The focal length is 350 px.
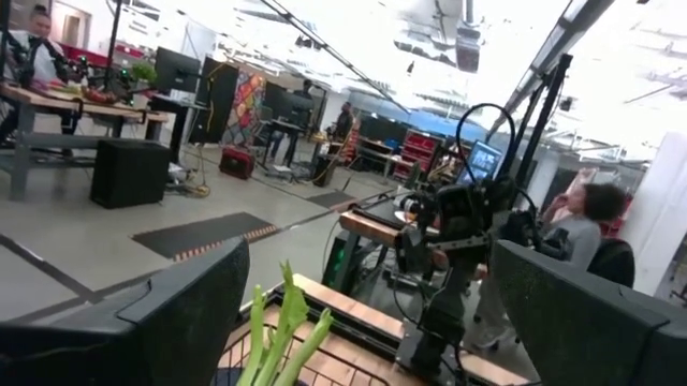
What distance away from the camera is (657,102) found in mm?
4236

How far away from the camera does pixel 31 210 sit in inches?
107.91

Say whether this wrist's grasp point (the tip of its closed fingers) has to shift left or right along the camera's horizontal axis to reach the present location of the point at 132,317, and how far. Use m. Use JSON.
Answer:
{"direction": "left", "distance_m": 0.047}

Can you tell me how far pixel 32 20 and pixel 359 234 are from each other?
364.4 centimetres

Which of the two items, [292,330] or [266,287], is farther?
[266,287]

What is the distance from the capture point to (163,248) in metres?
2.789

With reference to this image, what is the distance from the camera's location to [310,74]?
5594mm

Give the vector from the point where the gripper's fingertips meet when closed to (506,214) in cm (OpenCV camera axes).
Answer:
(21.8, 0.8, 38.1)

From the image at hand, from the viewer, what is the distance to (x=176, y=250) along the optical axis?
2.827 meters

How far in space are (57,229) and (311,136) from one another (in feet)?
12.179

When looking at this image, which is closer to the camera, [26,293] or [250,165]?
[26,293]

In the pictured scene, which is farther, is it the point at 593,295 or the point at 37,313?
the point at 37,313

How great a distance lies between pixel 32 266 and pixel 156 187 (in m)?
1.601

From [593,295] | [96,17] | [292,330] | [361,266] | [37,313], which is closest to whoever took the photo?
[593,295]

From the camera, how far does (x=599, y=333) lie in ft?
0.221

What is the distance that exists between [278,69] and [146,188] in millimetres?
3010

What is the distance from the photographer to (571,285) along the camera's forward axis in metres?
0.074

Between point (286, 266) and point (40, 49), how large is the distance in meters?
3.774

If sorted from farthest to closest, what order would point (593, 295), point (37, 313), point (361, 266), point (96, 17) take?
point (96, 17) → point (361, 266) → point (37, 313) → point (593, 295)

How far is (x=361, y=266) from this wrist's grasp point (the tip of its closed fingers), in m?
2.375

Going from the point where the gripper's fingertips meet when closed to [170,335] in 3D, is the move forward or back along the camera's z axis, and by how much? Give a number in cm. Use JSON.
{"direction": "back", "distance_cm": 4.4}

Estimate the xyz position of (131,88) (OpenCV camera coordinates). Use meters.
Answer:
(-1.967, -0.989, 3.162)

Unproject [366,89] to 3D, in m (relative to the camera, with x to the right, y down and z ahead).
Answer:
(0.334, -1.701, 5.542)

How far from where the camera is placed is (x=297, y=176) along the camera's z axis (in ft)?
19.595

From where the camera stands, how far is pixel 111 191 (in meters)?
3.178

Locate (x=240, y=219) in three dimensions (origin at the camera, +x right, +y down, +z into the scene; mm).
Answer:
(-1172, 261, 3891)

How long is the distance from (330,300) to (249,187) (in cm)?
450.0
